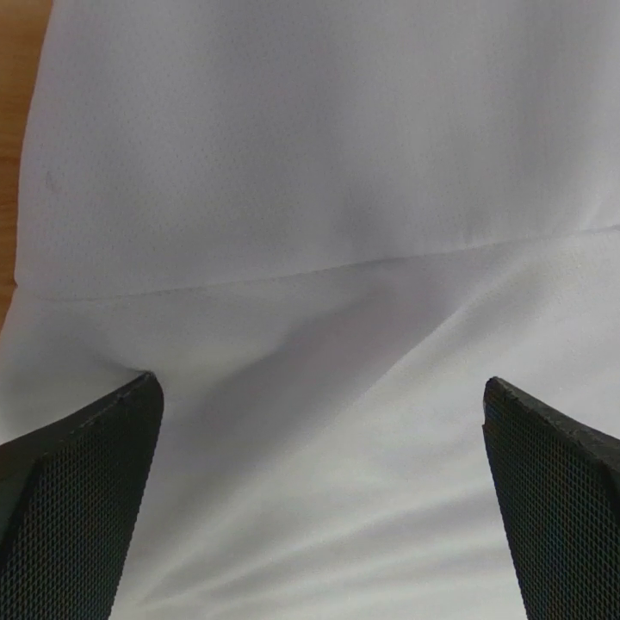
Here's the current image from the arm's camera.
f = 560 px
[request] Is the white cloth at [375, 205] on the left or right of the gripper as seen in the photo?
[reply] right
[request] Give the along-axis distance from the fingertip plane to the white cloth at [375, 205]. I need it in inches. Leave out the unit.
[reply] 1.2
